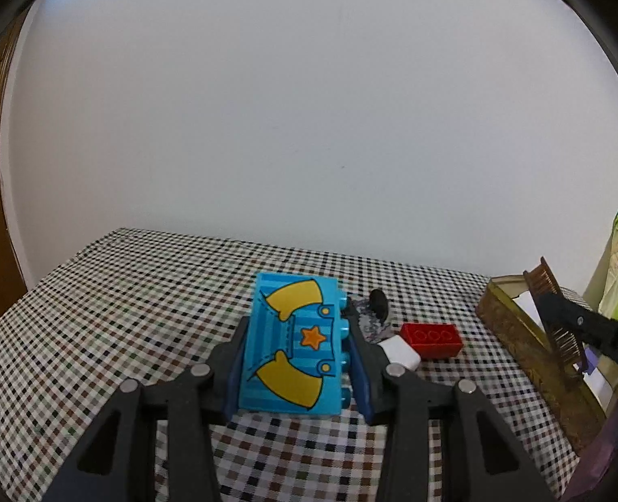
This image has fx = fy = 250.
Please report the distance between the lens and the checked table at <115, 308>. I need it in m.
0.217 m

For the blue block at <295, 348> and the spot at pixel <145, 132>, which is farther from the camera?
the spot at pixel <145, 132>

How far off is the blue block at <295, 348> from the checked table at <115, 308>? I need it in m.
0.253 m

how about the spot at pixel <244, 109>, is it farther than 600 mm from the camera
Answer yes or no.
no

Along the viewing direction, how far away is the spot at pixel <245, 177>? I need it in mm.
392 mm

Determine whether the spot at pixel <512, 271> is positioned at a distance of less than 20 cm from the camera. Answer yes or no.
no

